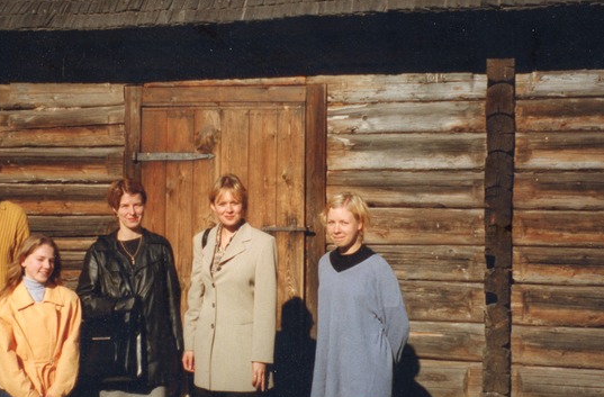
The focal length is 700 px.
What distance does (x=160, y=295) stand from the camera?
4.01 metres

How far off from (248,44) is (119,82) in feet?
3.66

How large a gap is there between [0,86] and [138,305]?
9.43 feet

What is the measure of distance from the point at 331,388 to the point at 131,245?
56.3 inches

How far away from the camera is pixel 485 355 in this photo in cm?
512

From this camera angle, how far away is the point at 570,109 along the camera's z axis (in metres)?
5.23

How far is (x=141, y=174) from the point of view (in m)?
5.53

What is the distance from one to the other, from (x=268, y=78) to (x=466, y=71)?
4.92 ft

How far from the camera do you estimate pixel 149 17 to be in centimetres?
499

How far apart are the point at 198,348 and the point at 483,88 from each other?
287 cm

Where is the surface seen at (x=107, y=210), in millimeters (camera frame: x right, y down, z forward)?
(-1604, 102, 5641)

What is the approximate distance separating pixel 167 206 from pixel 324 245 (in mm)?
1284

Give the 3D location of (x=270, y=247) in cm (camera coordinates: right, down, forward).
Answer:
(-18, 28, 390)

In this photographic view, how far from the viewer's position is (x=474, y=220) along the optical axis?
529cm

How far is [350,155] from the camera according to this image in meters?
5.38

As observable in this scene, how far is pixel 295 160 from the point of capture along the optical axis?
537 cm

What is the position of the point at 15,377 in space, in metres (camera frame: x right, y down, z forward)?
(-1.47, 0.92, 3.47)

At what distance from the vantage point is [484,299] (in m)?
5.30
